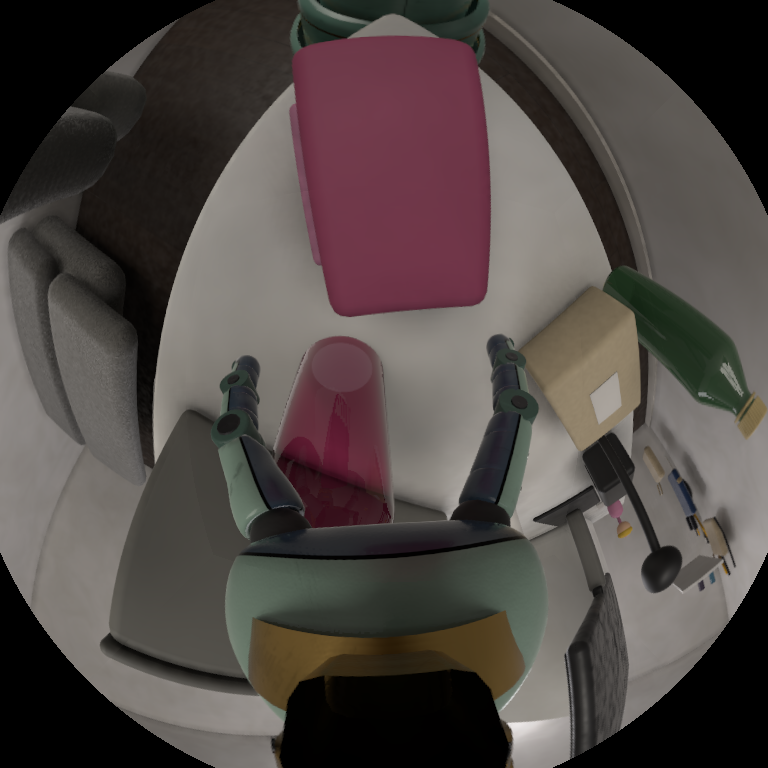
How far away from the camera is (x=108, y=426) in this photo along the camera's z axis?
620mm

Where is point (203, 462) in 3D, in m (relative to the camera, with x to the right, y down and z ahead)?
(-0.157, 0.068, 0.174)

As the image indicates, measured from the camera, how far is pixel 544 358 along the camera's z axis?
0.151m

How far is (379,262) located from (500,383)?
48 millimetres

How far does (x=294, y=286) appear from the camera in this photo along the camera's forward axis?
0.140 m

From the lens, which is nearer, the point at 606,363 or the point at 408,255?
the point at 408,255

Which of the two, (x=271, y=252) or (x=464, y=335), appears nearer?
(x=271, y=252)

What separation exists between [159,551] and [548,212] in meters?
0.350

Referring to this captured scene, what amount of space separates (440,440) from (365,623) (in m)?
0.234

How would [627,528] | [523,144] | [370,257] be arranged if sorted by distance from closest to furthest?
[370,257] < [523,144] < [627,528]

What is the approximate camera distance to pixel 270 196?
0.102 m

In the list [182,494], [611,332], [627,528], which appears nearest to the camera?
[611,332]

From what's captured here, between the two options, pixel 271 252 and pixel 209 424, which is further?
pixel 209 424

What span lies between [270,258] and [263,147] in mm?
69

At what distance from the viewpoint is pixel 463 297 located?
0.069 metres

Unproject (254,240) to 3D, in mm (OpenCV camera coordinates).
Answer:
(-76, -84, 118)

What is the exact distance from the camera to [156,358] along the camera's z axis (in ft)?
3.156

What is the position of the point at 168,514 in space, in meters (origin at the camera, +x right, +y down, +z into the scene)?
(-0.164, 0.099, 0.124)

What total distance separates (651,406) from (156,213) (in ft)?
11.906

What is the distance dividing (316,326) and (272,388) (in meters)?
0.069

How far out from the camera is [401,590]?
2.3 cm

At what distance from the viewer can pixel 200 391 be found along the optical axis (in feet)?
0.615

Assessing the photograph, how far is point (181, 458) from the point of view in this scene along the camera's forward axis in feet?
0.523
